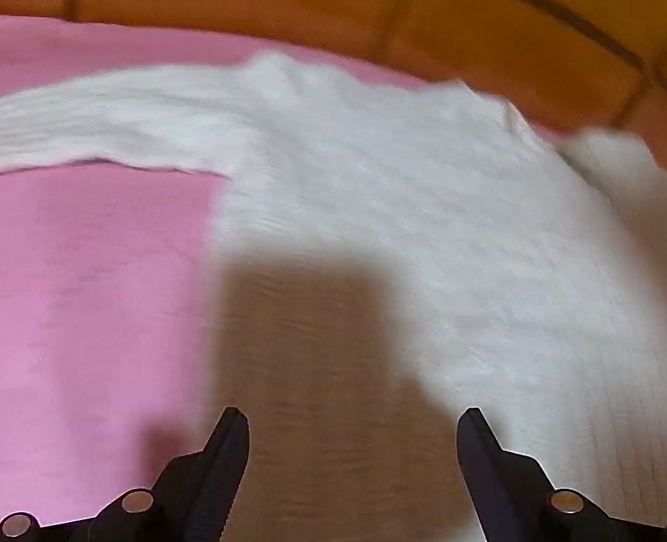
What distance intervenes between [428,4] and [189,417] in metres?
0.510

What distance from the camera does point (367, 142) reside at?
0.276 m

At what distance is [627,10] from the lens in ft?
1.427

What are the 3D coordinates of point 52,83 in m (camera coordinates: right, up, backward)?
(-0.220, 0.150, -0.267)

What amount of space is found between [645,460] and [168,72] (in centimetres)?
39.0

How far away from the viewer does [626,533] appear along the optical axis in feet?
0.189

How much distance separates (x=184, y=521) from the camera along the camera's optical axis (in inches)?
2.46

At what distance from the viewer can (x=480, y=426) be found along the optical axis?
97 mm

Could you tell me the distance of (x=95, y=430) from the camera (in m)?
0.145

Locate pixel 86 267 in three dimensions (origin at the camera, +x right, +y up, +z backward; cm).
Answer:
(-11.7, 0.3, -18.4)

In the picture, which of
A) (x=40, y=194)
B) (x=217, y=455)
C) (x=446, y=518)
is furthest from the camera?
(x=40, y=194)

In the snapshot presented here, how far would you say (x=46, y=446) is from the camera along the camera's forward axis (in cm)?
13.3

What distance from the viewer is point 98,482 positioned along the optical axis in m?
0.133

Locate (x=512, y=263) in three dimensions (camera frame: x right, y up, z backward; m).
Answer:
(0.106, 0.005, -0.243)

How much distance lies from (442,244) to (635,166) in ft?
0.875

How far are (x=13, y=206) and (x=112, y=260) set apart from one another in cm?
7.6

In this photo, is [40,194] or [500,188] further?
[500,188]

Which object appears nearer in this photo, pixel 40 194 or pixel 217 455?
pixel 217 455

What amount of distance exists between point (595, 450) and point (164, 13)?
0.541 m

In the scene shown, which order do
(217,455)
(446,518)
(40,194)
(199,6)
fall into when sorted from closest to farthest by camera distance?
(217,455), (446,518), (40,194), (199,6)

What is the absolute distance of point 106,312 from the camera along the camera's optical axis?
0.175m

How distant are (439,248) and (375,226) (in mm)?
38
